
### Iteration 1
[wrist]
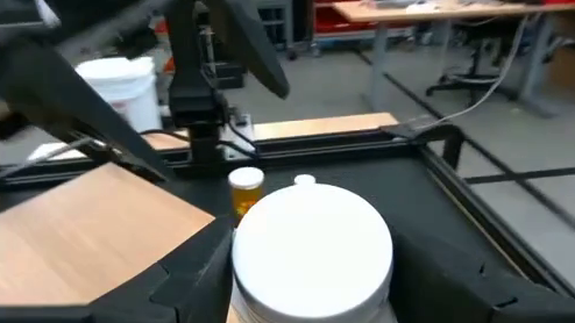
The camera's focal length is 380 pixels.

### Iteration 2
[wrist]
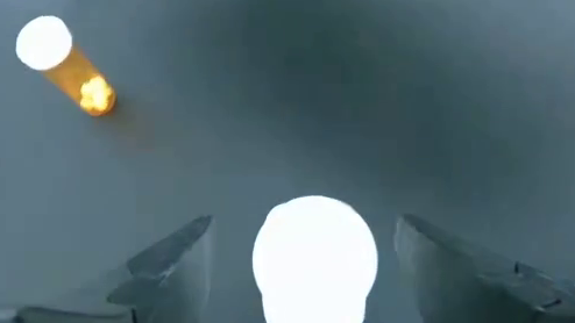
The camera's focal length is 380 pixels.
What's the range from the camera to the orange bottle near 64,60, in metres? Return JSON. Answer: {"estimate_m": 0.19}
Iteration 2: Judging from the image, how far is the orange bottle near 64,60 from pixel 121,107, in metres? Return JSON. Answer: {"estimate_m": 0.05}
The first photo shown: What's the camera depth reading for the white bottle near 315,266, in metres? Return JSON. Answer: {"estimate_m": 0.08}
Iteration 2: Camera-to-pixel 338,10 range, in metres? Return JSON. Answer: {"estimate_m": 0.26}
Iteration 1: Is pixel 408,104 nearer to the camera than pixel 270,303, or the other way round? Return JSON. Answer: {"estimate": "pixel 270,303"}
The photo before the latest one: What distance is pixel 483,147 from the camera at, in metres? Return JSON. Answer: {"estimate_m": 2.36}
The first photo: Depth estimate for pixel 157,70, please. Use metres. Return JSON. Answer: {"estimate_m": 2.54}
